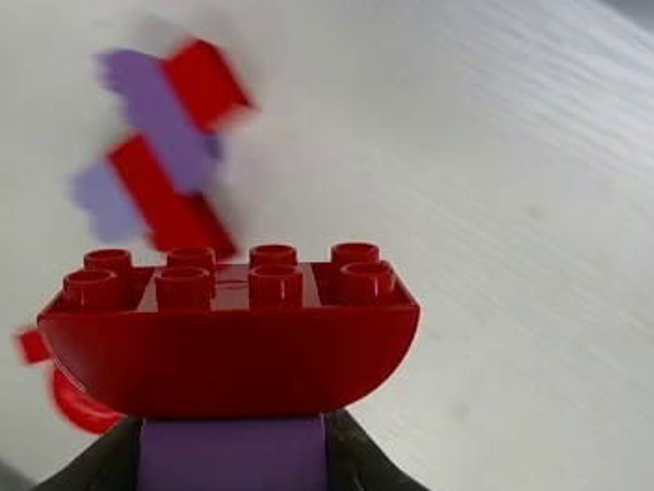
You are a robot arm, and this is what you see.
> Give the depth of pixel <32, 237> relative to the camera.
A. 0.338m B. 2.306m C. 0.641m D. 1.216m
A. 0.338m
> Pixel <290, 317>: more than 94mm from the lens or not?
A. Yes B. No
A. Yes
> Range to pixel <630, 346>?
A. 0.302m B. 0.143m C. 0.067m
A. 0.302m
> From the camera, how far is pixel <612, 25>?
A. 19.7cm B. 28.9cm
B. 28.9cm
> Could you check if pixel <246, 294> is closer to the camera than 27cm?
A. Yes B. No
A. Yes
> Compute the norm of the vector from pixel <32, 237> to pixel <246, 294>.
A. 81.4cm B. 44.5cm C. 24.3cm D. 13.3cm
C. 24.3cm
